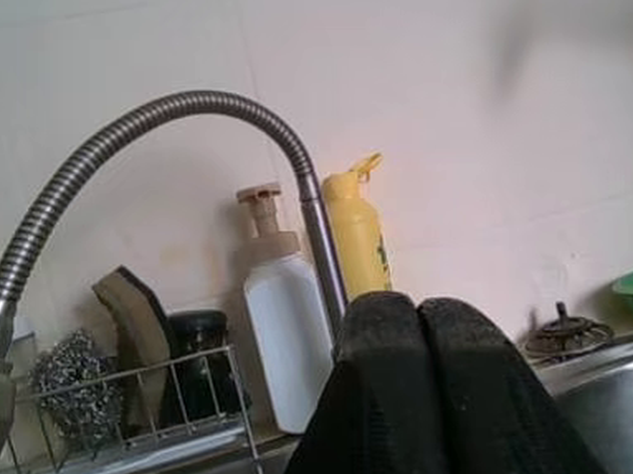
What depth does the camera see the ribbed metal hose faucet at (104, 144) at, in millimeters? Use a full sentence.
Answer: From the viewpoint of this photo, the ribbed metal hose faucet at (104, 144) is 363 millimeters away.
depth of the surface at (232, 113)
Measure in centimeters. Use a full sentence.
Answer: The surface at (232, 113) lies at roughly 41.7 centimeters from the camera.
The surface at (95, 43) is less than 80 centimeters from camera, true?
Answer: Yep
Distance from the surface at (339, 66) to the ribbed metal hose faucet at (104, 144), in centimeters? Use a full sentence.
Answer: The distance separating the ribbed metal hose faucet at (104, 144) and the surface at (339, 66) is roughly 25.7 centimeters.
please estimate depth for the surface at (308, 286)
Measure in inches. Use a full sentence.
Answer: Relative to the camera, the surface at (308, 286) sits at a depth of 19.2 inches.
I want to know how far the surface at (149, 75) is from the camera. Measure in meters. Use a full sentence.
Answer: The distance from the camera to the surface at (149, 75) is 0.542 meters.
